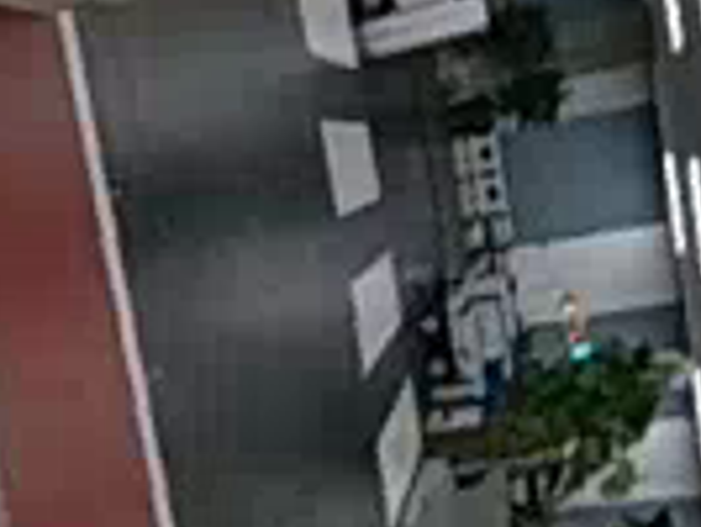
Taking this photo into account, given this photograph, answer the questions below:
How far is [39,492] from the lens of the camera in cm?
239.9

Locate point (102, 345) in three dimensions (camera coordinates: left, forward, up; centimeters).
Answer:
(64.5, 290.8, -21.1)

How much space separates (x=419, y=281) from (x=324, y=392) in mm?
4538

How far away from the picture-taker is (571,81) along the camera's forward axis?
14.996 m

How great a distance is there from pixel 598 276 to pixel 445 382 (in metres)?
6.100

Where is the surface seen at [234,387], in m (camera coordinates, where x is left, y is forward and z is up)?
(0.424, 4.091, -0.445)

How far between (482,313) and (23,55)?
734.0cm

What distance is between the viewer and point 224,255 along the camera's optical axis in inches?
165.86

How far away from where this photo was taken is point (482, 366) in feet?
31.530

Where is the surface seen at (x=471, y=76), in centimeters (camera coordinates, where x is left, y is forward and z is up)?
(-138.7, 1487.4, 227.4)

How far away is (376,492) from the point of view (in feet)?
21.341

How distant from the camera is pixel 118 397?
2.958m

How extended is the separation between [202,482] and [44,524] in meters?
1.173

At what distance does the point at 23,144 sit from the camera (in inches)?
102.88

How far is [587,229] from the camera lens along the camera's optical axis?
15.381 m

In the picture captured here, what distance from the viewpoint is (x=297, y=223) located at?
221.77 inches
